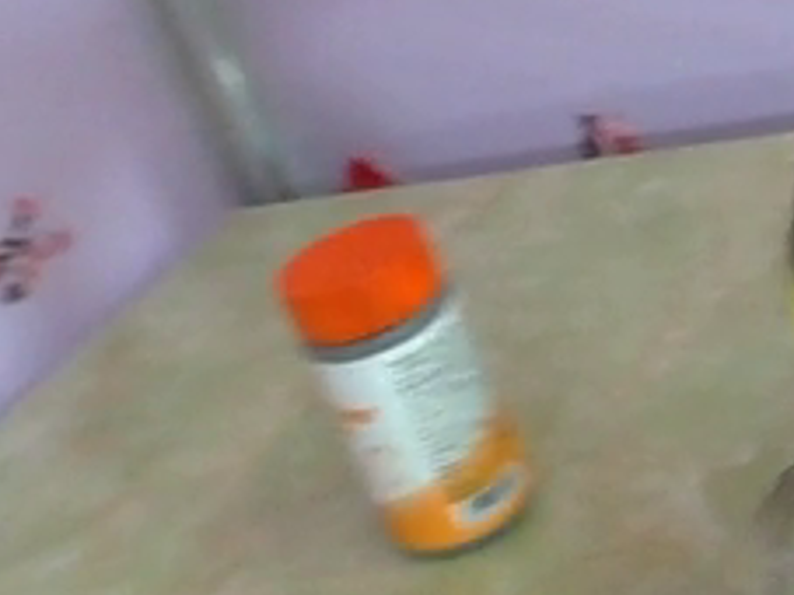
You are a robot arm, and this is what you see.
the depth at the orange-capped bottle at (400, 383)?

~43.8 cm

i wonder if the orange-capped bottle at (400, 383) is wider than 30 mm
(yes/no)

yes

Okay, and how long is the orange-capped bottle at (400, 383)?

~11.6 cm

